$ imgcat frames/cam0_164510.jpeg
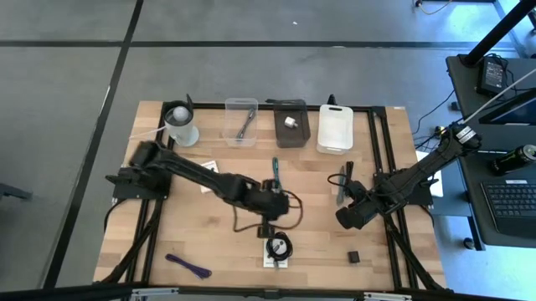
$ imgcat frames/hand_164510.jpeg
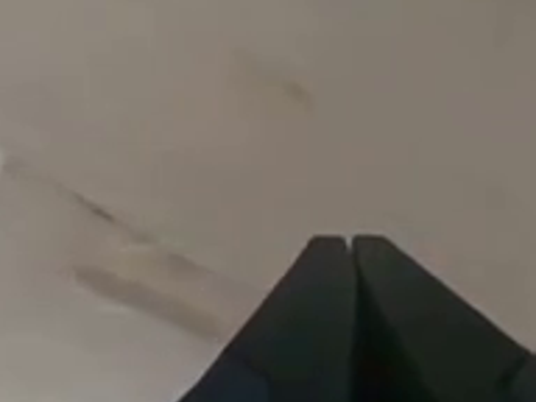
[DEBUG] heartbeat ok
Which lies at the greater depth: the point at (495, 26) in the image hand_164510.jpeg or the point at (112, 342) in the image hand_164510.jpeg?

The point at (112, 342) in the image hand_164510.jpeg, by depth.

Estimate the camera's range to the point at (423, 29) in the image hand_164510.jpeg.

17.4 centimetres.

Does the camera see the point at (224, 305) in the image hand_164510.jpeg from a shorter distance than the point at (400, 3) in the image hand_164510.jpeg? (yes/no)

No

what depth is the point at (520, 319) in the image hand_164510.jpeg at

About 19.3 centimetres from the camera.

